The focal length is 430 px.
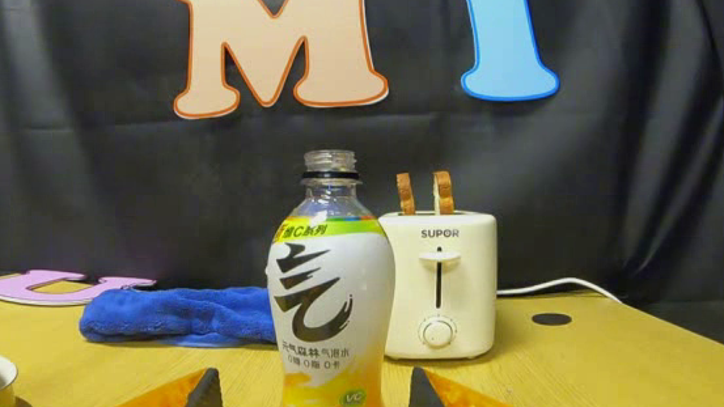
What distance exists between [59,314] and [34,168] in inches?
18.88

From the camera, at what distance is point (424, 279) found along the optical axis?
0.42m

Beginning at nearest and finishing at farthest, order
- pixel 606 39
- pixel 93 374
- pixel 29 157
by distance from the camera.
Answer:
pixel 93 374 < pixel 606 39 < pixel 29 157

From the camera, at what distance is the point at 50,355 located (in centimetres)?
35.7

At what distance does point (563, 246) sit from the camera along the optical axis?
0.68 meters

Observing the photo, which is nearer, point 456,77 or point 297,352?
point 297,352

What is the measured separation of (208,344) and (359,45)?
58.2 centimetres

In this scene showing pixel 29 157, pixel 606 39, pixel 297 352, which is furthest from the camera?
pixel 29 157

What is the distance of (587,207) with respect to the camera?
2.211 feet

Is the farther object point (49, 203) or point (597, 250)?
point (49, 203)

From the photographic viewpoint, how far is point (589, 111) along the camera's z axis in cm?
66.0

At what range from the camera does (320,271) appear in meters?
0.19

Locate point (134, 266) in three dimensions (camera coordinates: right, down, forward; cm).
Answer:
(-47.6, 15.4, 78.2)

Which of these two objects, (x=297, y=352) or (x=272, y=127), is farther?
(x=272, y=127)

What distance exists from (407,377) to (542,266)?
41.3 centimetres

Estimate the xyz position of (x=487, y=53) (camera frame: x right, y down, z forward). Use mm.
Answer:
(225, -296, 670)

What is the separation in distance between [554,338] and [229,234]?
0.58 metres

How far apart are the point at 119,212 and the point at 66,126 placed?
0.27m

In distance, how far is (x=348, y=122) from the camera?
0.70 m

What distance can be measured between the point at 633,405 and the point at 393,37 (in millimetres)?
691

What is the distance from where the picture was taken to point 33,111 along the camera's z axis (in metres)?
0.75

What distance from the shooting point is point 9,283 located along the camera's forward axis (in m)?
0.62

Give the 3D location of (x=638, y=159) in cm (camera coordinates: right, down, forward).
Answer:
(52.0, -9.0, 66.1)
